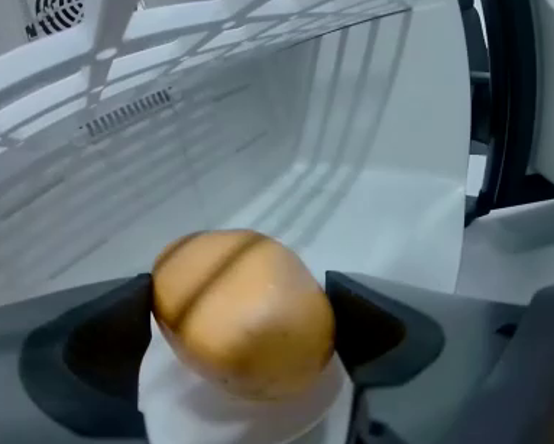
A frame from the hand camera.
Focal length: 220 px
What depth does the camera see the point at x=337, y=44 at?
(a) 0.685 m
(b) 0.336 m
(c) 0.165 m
(c) 0.165 m

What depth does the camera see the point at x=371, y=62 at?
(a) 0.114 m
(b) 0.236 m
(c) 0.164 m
(c) 0.164 m

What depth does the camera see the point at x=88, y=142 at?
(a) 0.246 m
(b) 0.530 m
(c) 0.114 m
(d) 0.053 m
(c) 0.114 m

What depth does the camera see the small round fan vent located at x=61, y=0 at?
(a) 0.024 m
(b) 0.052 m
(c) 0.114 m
(b) 0.052 m

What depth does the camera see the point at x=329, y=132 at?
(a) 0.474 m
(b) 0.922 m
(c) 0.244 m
(c) 0.244 m

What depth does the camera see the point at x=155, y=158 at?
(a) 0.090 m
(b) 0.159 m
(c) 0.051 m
(b) 0.159 m

